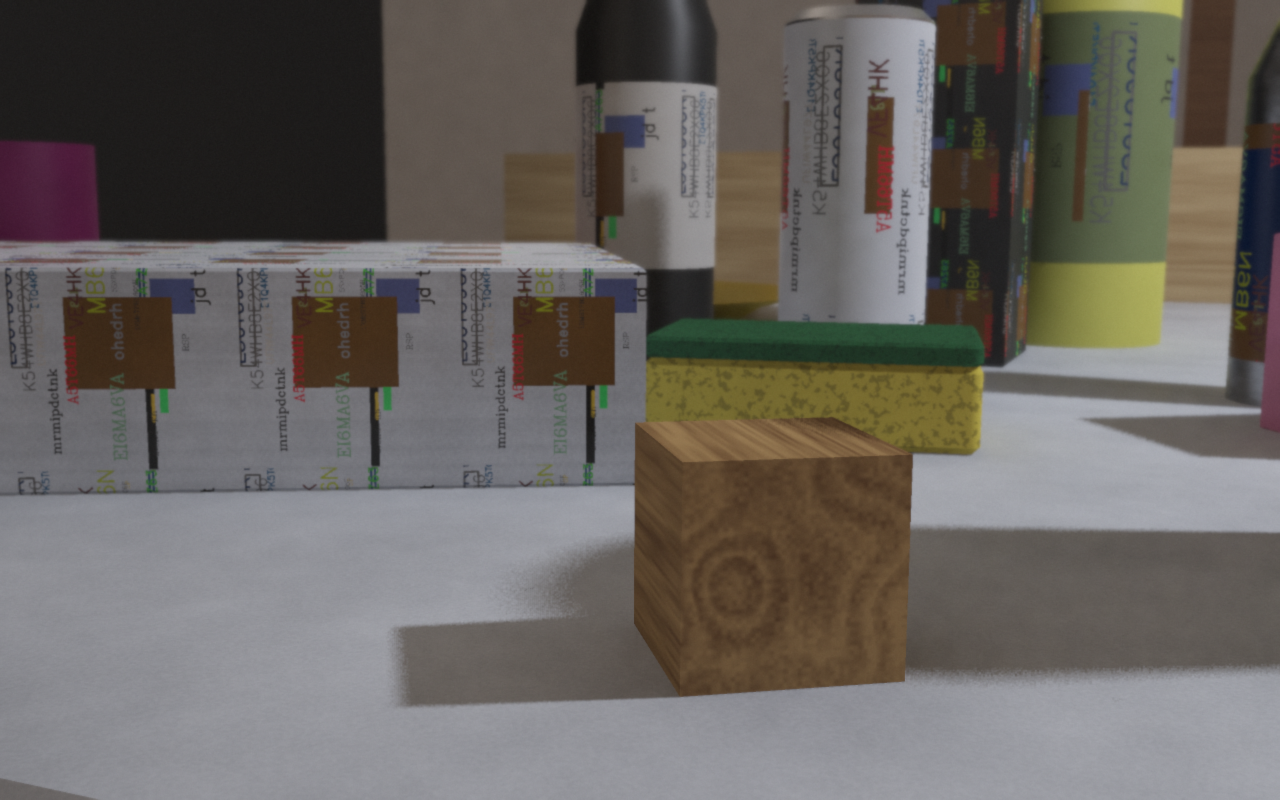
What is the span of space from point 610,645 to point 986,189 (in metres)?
0.392

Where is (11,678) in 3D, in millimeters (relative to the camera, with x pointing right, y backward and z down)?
(-89, -188, 39)

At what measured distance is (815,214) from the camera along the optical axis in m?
0.462

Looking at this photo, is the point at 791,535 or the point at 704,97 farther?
the point at 704,97

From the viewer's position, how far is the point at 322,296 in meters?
0.304

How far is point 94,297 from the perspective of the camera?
298 mm

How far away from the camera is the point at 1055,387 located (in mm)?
494

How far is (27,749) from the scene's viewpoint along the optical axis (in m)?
0.164

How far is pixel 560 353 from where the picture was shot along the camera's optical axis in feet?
1.021

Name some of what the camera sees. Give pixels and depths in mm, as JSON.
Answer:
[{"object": "can", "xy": [855, 164], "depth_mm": 454}]

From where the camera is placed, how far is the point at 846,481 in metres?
0.182

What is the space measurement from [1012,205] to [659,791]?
436 millimetres

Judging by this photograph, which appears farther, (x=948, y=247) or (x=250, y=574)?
(x=948, y=247)

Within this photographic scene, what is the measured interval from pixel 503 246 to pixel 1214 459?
234 mm

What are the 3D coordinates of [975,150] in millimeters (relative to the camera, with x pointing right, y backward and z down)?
(138, -545, -102)

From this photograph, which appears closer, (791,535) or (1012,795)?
(1012,795)

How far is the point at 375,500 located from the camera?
0.987 feet

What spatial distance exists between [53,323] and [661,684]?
0.184 meters
